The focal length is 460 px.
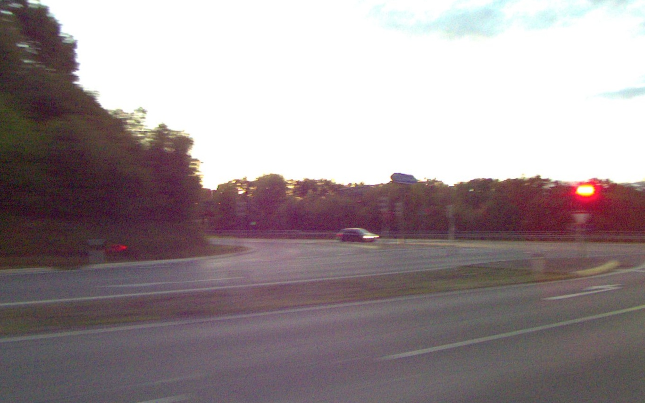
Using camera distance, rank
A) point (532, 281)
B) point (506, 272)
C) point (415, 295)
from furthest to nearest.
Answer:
point (506, 272)
point (532, 281)
point (415, 295)

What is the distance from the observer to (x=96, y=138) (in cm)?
2205

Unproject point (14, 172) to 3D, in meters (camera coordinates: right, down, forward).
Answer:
(-13.75, -1.25, 19.66)

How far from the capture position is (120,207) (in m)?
24.5

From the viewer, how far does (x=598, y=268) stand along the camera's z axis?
19.1 metres

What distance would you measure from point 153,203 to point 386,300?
66.5 feet

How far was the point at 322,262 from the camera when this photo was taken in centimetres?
2187

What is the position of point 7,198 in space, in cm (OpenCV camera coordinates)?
(-1464, -16, 2038)

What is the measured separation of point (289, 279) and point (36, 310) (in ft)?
26.1

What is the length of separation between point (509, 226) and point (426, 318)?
58.6 meters

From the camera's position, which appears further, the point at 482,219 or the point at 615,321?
the point at 482,219

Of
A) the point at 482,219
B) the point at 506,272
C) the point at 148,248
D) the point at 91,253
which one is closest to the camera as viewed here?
the point at 506,272

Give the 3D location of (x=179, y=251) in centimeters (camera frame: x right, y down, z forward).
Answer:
(-848, 281, 2659)

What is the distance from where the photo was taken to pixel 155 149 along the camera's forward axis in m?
30.2

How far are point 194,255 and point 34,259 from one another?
997 cm

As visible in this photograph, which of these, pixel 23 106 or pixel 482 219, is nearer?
pixel 23 106

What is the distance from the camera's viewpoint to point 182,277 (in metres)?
14.9

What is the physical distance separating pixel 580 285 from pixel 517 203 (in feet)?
172

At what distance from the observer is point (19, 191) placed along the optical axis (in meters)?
19.9

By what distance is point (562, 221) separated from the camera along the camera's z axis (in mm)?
59463

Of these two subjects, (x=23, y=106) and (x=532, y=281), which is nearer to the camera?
(x=532, y=281)

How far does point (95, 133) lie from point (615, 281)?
22.5 metres

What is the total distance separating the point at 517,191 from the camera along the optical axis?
63431 millimetres
